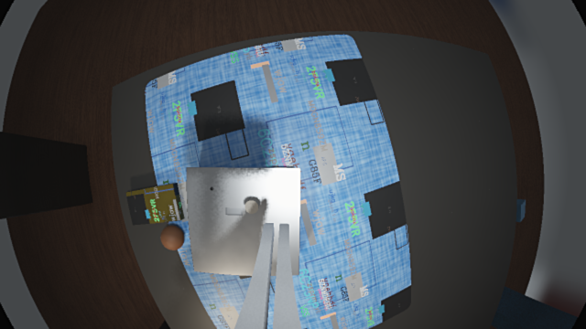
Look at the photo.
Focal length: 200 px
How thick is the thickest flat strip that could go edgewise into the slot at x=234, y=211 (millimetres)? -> 9
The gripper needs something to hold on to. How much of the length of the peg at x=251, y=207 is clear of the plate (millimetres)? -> 29
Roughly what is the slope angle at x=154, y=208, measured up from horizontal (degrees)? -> 0
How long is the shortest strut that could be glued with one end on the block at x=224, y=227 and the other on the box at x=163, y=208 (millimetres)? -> 25
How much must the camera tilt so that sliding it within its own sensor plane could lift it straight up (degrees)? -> 84
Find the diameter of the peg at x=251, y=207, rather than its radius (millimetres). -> 14
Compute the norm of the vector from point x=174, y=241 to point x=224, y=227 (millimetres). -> 84
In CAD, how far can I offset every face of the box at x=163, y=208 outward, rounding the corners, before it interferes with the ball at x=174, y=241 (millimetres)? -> 5
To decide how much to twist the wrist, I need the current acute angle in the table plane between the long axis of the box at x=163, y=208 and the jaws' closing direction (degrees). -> 10
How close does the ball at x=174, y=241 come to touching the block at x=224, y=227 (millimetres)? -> 22
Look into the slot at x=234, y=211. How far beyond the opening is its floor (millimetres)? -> 5
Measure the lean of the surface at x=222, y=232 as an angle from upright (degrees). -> 90
